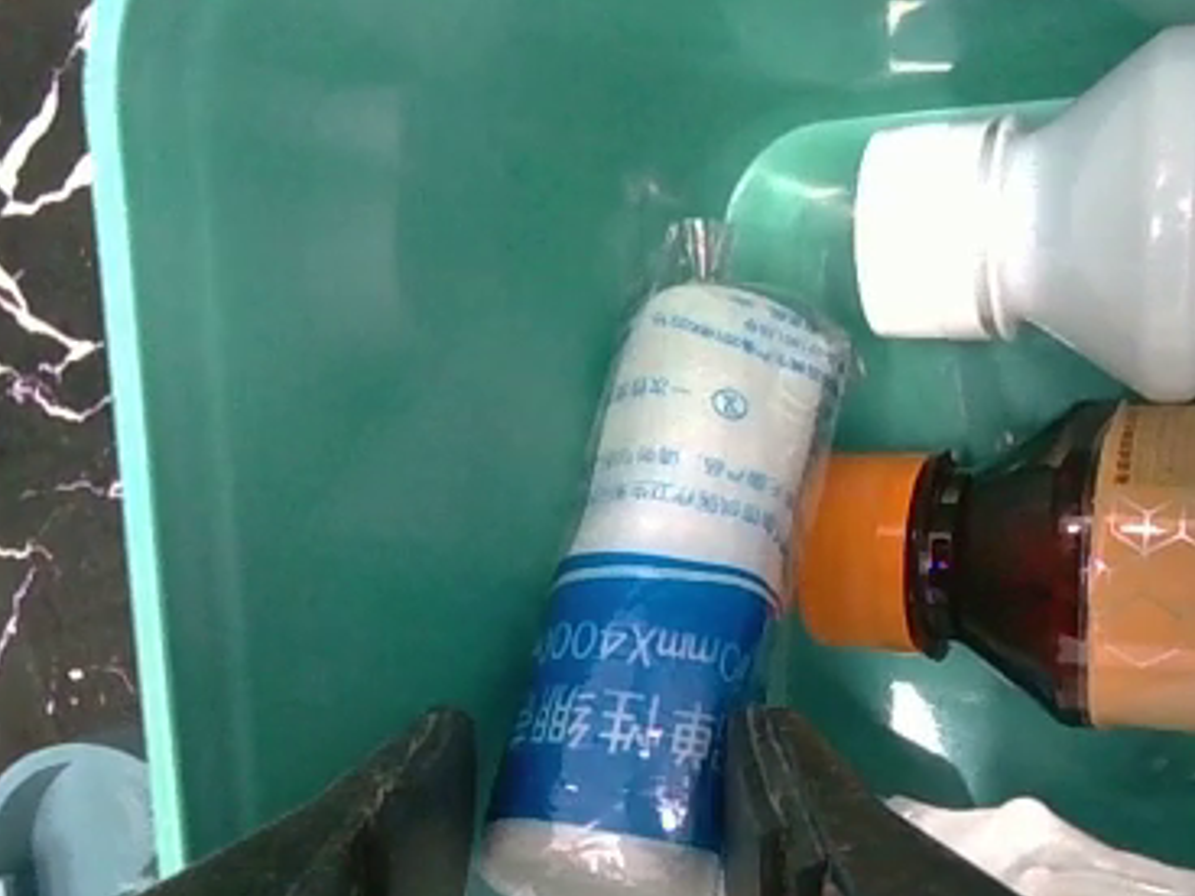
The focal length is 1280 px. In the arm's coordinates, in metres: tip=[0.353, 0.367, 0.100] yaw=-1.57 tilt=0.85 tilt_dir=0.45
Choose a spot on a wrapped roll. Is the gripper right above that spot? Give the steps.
Wrapped roll: pixel (683, 537)
Going straight down, the gripper lands at: (595, 723)
Offset right in the image ≈ 0.007 m
Offset up in the image ≈ 0.022 m
Image right, in the arm's axes = (cos(yaw), sin(yaw)) = (cos(-1.57), sin(-1.57)) = (0.001, -1.000)
Image up, in the arm's axes = (-sin(yaw), cos(yaw)) = (1.000, 0.001)
Move = offset right × image right + offset up × image up = 0.007 × (0.001, -1.000) + 0.022 × (1.000, 0.001) = (0.022, -0.007) m
Target = tip + move = (0.353, 0.367) + (0.022, -0.007) = (0.375, 0.360) m
Distance to move = √(0.022² + (-0.007)²) = 0.023 m
Lined up (within 0.02 m)? 0.023 ≥ 0.02, so no
